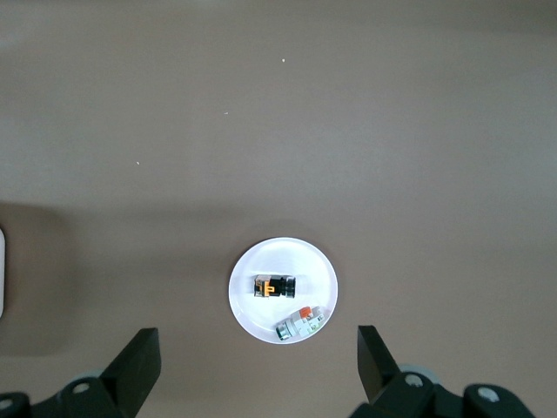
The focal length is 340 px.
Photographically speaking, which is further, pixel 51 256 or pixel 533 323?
pixel 533 323

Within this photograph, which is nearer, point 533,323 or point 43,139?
point 43,139

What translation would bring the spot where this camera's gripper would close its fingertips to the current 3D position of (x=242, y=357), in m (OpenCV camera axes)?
(-0.056, 0.200, 0.428)

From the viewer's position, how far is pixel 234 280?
1.866ft

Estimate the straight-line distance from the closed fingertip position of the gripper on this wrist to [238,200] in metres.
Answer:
0.418

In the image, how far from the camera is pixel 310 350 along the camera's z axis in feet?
1.957

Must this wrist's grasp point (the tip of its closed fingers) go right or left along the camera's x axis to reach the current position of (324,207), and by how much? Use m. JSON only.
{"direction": "right", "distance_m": 0.086}

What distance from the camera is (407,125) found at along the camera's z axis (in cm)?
57.5

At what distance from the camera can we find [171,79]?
55.0 cm

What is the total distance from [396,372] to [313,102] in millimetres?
509

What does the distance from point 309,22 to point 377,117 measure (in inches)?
7.61

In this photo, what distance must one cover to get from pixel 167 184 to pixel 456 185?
0.498 metres

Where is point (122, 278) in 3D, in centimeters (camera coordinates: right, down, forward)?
(-26.9, 11.6, 57.0)

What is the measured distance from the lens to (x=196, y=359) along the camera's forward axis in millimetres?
587

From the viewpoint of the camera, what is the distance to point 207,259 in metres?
0.576

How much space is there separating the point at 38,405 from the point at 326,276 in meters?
0.503

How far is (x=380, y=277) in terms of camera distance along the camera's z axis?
0.593 metres

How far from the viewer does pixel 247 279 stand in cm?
57.6

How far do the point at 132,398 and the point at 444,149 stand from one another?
1.957 ft

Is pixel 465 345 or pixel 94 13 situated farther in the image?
pixel 465 345

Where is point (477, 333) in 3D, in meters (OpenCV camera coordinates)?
(0.360, 0.224, 0.610)

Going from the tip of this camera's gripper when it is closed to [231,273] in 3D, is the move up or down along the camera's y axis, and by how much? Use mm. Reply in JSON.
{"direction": "down", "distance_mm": 49}

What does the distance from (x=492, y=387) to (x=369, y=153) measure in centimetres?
50.9

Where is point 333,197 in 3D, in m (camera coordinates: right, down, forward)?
(0.091, -0.022, 0.578)

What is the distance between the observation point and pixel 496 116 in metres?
0.581
